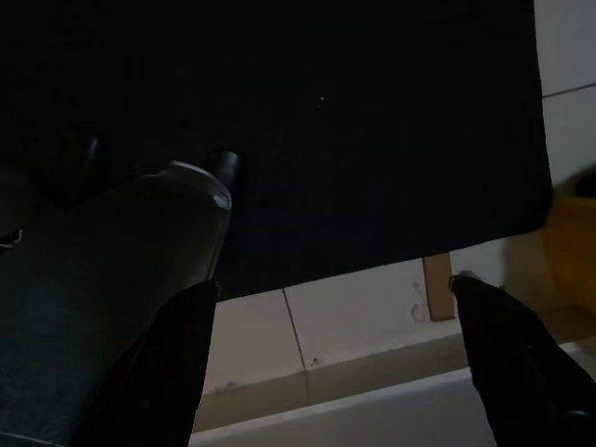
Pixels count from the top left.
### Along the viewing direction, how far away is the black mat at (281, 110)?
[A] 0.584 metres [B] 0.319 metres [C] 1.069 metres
A

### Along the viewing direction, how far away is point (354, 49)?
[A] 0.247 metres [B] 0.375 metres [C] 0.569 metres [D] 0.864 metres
C

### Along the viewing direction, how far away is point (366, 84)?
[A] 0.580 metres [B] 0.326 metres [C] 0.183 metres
A

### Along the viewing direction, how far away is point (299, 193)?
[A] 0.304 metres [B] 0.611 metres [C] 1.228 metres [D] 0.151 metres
B

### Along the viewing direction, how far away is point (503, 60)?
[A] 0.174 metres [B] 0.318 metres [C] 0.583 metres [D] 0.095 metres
C

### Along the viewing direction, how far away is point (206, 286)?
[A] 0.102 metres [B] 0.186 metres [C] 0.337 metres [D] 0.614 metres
A

